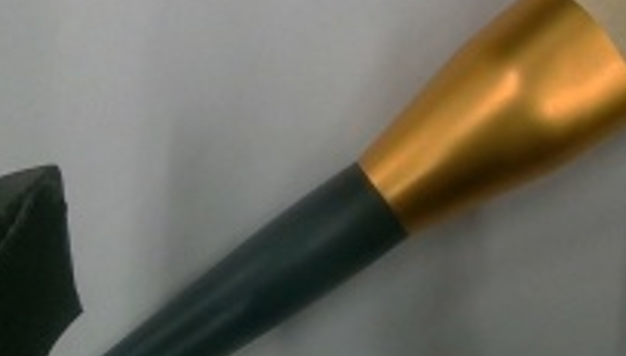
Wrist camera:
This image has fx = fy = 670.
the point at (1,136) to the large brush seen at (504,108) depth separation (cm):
2.2
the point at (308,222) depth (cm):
12.1
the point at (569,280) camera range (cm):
13.5
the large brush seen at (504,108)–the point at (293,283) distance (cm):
4.8
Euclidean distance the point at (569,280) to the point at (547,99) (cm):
4.2
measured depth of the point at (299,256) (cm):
12.1
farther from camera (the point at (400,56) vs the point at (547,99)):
point at (400,56)
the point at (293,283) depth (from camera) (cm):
12.2
